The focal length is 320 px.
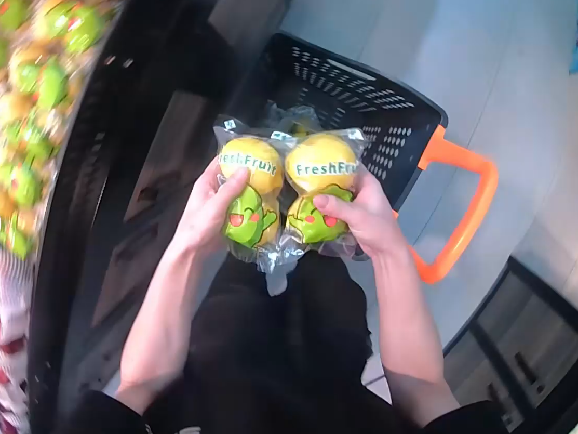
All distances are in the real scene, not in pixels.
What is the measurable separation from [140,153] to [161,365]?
0.373 m

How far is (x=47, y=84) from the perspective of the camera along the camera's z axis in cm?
27.3

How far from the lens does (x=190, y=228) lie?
0.344 m

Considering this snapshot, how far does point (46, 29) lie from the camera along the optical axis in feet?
0.828

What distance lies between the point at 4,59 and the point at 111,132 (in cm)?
20.6

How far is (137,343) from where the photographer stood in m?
0.337

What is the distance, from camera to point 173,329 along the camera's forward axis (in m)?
0.349

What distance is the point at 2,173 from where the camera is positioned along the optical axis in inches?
12.05

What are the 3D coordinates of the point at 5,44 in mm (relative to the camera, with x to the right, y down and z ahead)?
(-364, -228, 246)

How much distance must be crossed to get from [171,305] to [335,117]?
37.77 inches

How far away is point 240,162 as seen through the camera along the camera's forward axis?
1.109ft

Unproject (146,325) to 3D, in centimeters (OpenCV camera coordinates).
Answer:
(-16.7, 13.5, 34.3)

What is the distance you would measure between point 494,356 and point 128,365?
4.412ft

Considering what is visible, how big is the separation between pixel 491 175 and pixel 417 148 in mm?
258

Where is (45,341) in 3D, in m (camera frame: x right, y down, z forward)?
(-0.501, 0.281, 0.495)

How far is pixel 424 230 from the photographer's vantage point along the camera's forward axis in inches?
51.26

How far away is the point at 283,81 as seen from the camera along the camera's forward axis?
3.577 ft
